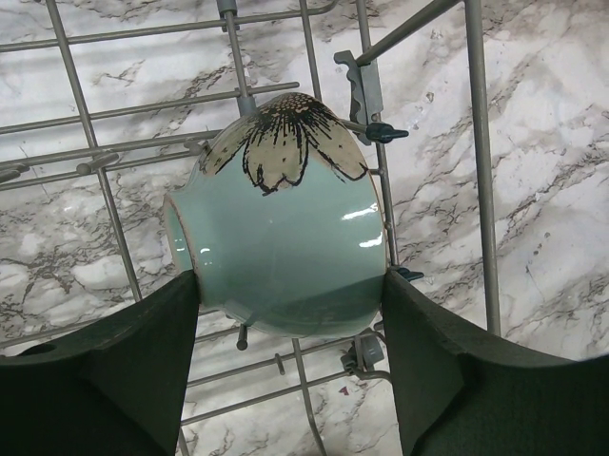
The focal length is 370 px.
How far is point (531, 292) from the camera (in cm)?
33.7
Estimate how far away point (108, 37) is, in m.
0.228
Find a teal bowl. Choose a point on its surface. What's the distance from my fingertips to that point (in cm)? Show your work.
Where the fingertips would meet: at (290, 279), depth ≈ 14.9 cm
Teal bowl: at (273, 220), depth ≈ 13.8 cm
Ahead = object depth - fingertip depth = 13.8 - 14.9 = -1.1 cm
Right of the fingertips ≈ -0.6 cm
Down from the fingertips ≈ -2.3 cm
Total distance = sqrt(ahead^2 + right^2 + down^2) = sqrt((-1.1)^2 + (-0.6)^2 + (-2.3)^2) = 2.6 cm
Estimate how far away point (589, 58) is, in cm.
31.1
